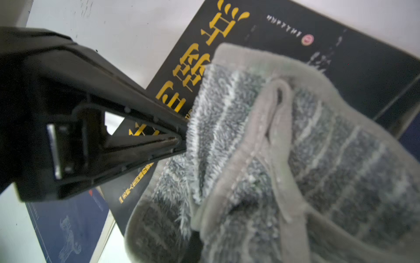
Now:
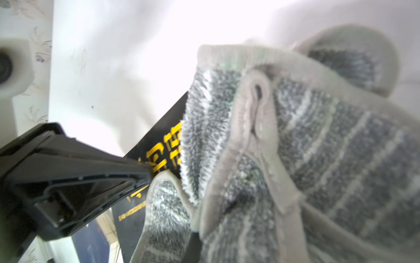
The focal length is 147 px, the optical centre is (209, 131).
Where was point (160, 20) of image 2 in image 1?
out of view
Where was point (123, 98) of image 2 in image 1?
[152, 29]
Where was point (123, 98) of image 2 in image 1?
[154, 28]
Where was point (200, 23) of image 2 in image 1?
out of view
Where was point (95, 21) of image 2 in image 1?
out of view
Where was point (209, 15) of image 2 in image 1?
out of view
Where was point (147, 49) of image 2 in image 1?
out of view
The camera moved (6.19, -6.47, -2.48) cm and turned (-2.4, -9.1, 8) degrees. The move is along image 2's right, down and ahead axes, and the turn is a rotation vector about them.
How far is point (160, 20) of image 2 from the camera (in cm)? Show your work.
In image 1: out of view, so can't triangulate
Estimated depth ≈ 15.3 cm
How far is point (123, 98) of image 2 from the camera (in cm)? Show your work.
In image 1: (154, 28)
Lens distortion: small, but non-square pixels can throw off triangulation
Estimated depth ≈ 19.3 cm
